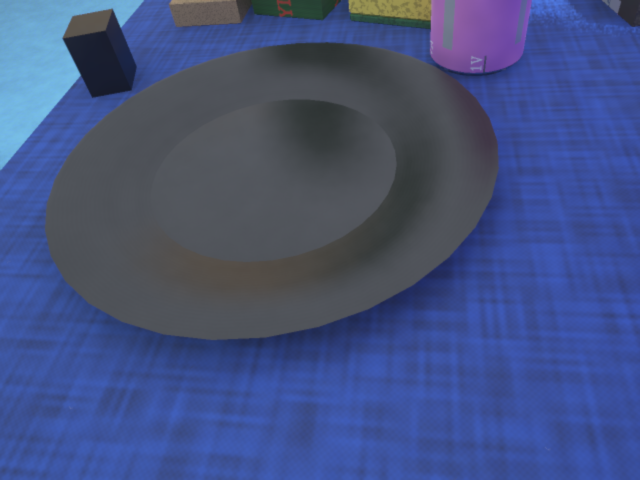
### What is the depth separation between pixel (31,228) and the block at (100,52), the farther of the two? Reply in plain English.
Behind pixel (31,228), at a greater camera distance, sits the block at (100,52), by 7.6 centimetres.

### Measured from the camera, is pixel (499,119) farther than pixel (57,286)?
yes

### the depth at pixel (639,6)? Reply in plain English.
The z-distance from the camera to pixel (639,6) is 37.4 centimetres.

### Pick the farther one: the plate at (271,190) or pixel (256,83). Reply in plain English.
Between pixel (256,83) and the plate at (271,190), the one that lies farther from the camera is pixel (256,83).

### Do you think pixel (276,310) or pixel (483,151) is closer to the camera? Reply in plain English.
When pixel (276,310) and pixel (483,151) are compared by distance to the camera, the closer is pixel (276,310).

### How far would I have to move to get from pixel (276,310) to pixel (31,228) in a straight line? Reply in plain English.
Pixel (31,228) lies at a distance from pixel (276,310) of about 18.1 centimetres.

